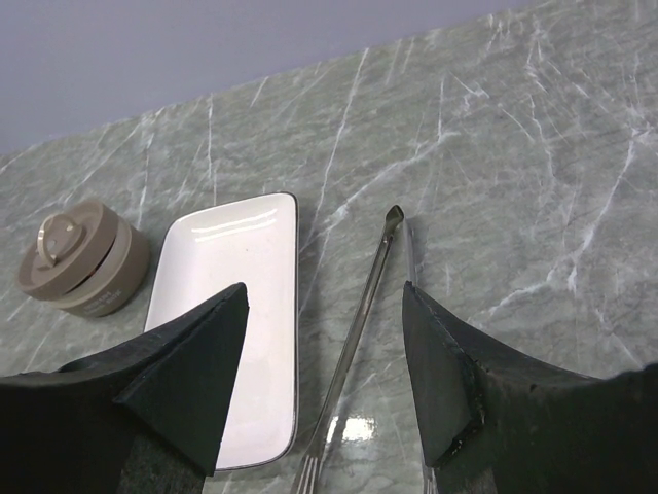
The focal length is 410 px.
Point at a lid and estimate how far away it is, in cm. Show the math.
Position in the image: (74, 241)
Opposite edges: (40, 299), (96, 200)
Apparent span = sqrt((96 - 40)**2 + (299 - 200)**2) = 114 px
Real span ~ 11.4 cm
Depth = focal length * real span / apparent span = 410 * 11.4 / 114 = 41.0 cm
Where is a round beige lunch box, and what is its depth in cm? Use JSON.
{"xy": [85, 262], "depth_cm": 39.8}
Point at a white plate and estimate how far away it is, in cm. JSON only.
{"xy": [222, 246], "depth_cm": 42.8}
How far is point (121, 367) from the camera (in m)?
0.074
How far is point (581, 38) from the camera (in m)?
0.446
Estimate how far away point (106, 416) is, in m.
0.061
